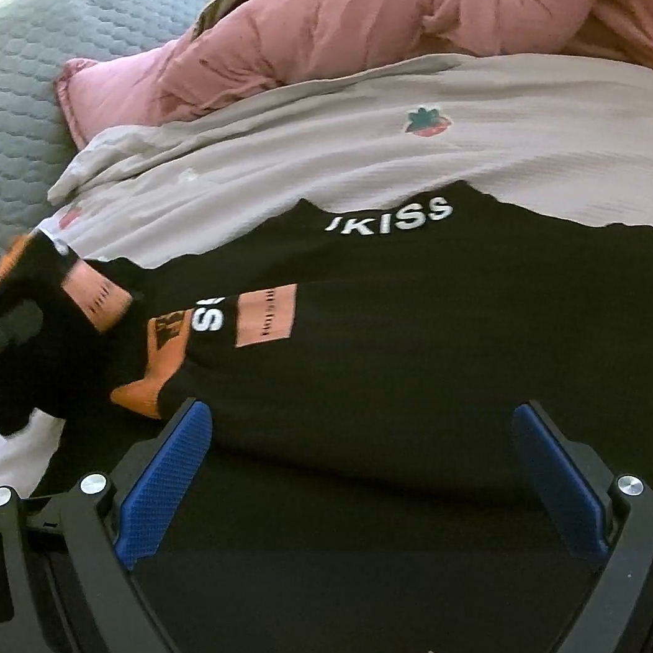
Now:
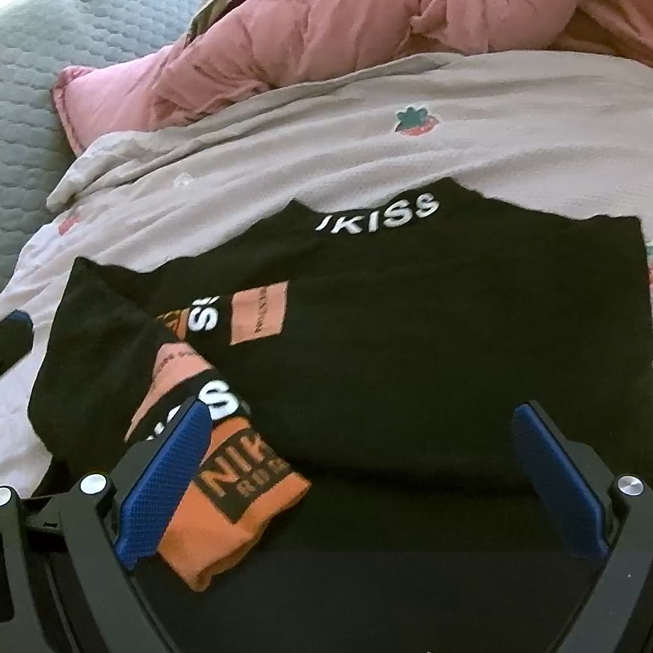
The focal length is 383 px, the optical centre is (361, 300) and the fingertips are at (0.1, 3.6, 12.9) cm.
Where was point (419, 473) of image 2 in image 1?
[427, 480]
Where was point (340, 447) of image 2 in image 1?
[348, 454]
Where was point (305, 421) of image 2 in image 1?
[311, 425]
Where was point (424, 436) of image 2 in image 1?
[434, 444]
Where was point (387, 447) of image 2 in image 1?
[396, 453]
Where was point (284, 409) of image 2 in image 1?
[290, 414]
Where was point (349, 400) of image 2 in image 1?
[358, 406]
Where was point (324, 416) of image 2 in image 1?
[333, 422]
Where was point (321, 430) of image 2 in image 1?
[328, 436]
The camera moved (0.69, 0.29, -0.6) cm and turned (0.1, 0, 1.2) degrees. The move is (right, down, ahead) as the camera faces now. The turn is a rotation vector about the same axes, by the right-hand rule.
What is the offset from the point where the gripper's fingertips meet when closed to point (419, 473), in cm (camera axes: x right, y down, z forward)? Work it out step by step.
Same point in image 1: (427, 480)
Lens distortion: too large to triangulate
Estimated depth ≈ 15.3 cm
Right of the camera ≈ 2.5 cm
Down from the camera ≈ 7.5 cm
From the fingertips = (right, down, depth) − fingertips = (2.5, 7.5, 15.3) − (0.1, 3.6, 12.9) = (2.4, 3.9, 2.4) cm
Is that point where the fingertips would close? no
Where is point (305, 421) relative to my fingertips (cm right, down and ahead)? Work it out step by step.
Same point in image 1: (311, 425)
Lens distortion: small
Corrected for the turn = (311, 425) rotated by (-0.1, 0, -1.2) degrees = (314, 427)
Shift in x = 314 − 305 = 9 px, too small to triangulate
Estimated depth ≈ 17.9 cm
Right of the camera ≈ -2.7 cm
Down from the camera ≈ 5.9 cm
From the fingertips = (right, down, depth) − fingertips = (-2.7, 5.9, 17.9) − (0.1, 3.6, 12.9) = (-2.8, 2.3, 5.0) cm
Is that point where the fingertips would close? no
